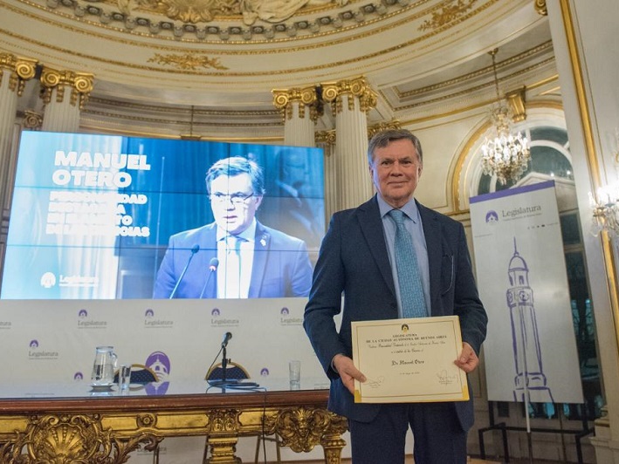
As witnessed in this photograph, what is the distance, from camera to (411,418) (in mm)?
1279

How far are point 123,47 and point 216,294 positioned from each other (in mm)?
4141

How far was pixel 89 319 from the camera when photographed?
17.0 feet

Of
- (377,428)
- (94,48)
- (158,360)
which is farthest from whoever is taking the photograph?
(94,48)

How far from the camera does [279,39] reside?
761 centimetres

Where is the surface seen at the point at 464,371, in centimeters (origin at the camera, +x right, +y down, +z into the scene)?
(38, 35, 119)

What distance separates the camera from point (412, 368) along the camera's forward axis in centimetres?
119

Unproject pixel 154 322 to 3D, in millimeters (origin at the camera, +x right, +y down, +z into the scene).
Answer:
(-1678, 975, 5228)

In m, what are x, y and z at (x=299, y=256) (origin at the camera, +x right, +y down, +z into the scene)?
(-0.12, 0.32, 6.26)

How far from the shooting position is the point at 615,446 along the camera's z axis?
3.77 m

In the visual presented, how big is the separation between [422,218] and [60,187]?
5646 mm

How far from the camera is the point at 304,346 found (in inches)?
211

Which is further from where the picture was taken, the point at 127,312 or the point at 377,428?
the point at 127,312

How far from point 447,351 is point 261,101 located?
7139 millimetres

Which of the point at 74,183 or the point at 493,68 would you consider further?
the point at 493,68

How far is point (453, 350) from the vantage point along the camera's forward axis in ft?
3.90

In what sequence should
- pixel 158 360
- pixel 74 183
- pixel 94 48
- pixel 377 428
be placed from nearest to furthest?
pixel 377 428, pixel 158 360, pixel 74 183, pixel 94 48

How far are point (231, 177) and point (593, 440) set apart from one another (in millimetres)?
4849

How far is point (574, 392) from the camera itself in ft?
16.4

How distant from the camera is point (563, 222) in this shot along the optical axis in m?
6.45

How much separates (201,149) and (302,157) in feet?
4.45

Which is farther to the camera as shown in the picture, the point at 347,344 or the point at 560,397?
the point at 560,397

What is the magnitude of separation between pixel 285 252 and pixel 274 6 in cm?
393
